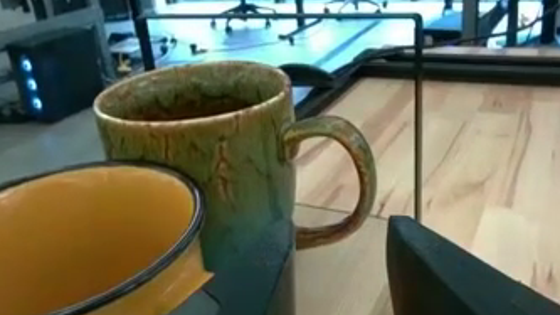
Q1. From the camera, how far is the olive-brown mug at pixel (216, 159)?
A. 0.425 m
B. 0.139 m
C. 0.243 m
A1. C

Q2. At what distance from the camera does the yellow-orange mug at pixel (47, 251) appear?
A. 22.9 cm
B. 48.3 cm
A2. A

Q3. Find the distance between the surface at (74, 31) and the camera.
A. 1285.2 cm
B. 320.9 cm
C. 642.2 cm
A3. B

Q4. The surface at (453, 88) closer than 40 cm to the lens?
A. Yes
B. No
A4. B

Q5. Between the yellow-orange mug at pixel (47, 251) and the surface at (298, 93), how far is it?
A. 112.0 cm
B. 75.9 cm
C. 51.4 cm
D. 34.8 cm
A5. C

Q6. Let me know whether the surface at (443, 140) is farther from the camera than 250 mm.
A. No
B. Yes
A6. B

